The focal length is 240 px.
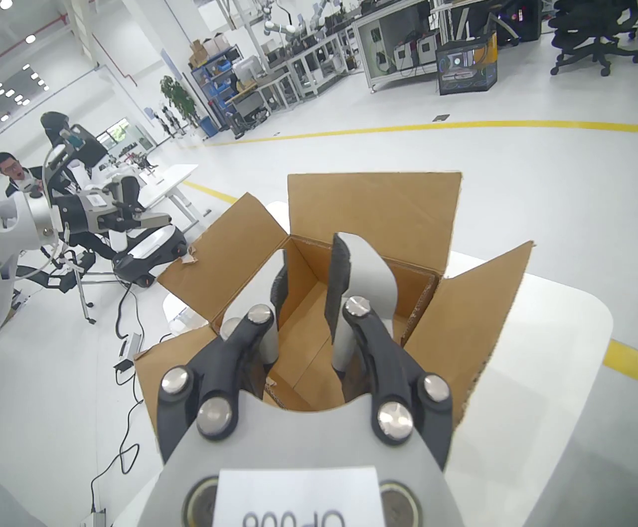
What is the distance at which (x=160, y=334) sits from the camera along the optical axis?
1.76m

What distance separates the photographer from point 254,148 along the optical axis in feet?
13.04

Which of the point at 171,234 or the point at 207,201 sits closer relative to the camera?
the point at 171,234

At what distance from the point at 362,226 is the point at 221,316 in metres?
0.29

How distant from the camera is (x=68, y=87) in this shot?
4753 millimetres

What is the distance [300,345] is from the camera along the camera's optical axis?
49.8 cm

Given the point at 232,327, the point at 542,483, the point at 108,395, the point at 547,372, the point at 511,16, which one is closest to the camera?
the point at 232,327

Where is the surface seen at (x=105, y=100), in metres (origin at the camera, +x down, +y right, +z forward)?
(-3.626, -4.651, 5.219)

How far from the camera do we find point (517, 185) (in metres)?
1.24

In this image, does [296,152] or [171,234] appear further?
[296,152]

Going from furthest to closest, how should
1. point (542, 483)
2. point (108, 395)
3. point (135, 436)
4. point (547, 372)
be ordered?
point (108, 395)
point (135, 436)
point (547, 372)
point (542, 483)

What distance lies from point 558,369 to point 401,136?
2284 mm

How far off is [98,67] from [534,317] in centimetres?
809.9

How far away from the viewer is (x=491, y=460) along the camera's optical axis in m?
0.27

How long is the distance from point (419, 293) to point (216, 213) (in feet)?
9.29

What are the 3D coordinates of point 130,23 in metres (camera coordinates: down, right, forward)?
(-5.120, -3.835, 4.735)

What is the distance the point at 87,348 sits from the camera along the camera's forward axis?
2.03 meters

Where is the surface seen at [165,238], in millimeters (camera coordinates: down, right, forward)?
(-170, -1386, 2326)

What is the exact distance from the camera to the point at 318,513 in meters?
0.04

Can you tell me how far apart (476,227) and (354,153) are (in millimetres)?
1459

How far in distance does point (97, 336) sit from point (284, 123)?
13.306ft

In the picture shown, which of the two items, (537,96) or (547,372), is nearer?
(547,372)

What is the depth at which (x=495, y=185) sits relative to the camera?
131.1 centimetres
